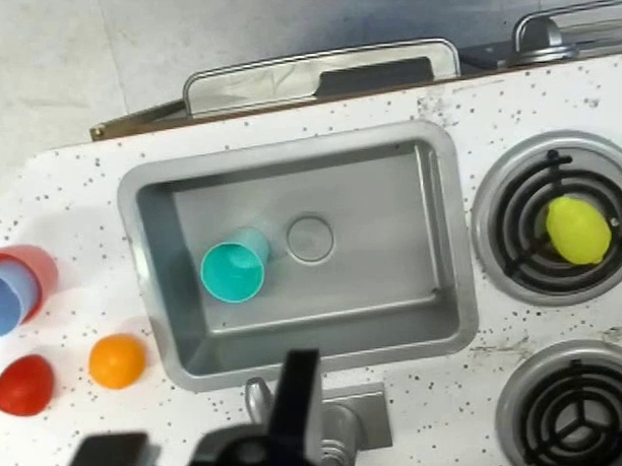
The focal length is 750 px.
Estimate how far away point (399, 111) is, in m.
0.532
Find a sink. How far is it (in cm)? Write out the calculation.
Position in the image: (382, 244)
Edge pixels: (139, 283), (466, 231)
Size in the image = √((466 − 139)² + (283 − 231)²) = 331 px
Physical size ≈ 25.3 cm
Distance from the camera = focal length × physical size / size in the image = 750 × 25.3 / 331 = 57.3 cm
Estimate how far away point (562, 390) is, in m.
0.589
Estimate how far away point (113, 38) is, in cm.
104.1
